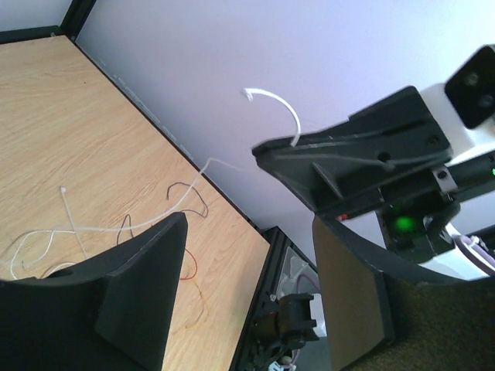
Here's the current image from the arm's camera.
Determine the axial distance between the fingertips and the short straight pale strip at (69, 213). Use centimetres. Around 19.5 centimetres to go.
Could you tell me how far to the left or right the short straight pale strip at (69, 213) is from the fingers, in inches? Looks like 11.1 inches left.
